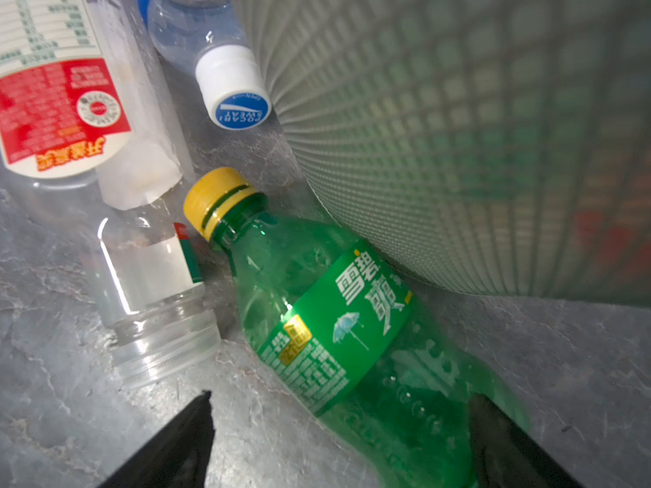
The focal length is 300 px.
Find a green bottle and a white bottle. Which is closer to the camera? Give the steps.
Green bottle: pixel (344, 333), depth ≈ 9.7 cm
White bottle: pixel (198, 36), depth ≈ 13.2 cm
Depths: 9.7 < 13.2
Answer: green bottle
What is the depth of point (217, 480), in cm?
14.4
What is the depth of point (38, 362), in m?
0.152
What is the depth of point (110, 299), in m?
0.125
